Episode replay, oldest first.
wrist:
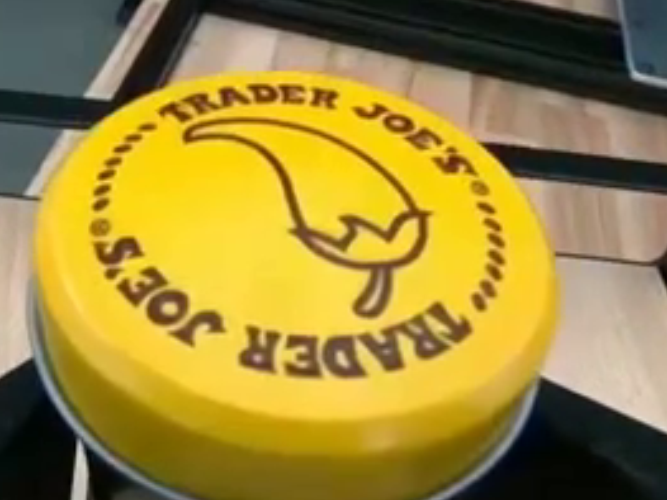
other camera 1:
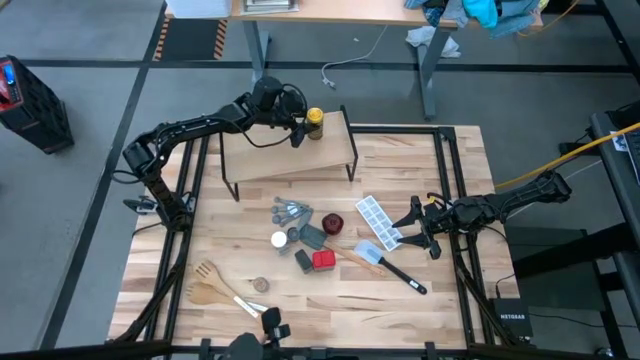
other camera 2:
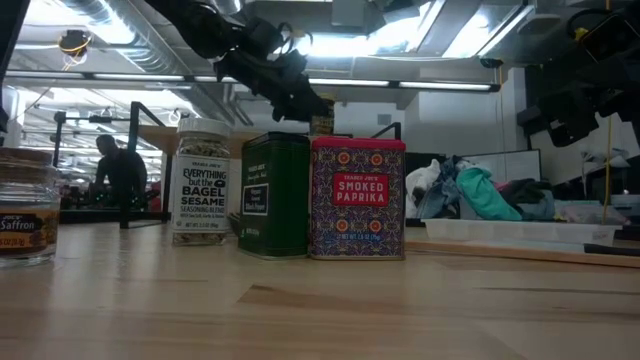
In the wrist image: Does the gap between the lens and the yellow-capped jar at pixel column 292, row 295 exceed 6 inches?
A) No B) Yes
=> A) No
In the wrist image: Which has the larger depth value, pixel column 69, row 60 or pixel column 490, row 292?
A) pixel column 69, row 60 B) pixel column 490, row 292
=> A) pixel column 69, row 60
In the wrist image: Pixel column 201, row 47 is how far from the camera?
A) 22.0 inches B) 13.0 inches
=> A) 22.0 inches
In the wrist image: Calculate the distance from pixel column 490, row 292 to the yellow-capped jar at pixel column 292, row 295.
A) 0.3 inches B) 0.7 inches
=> B) 0.7 inches
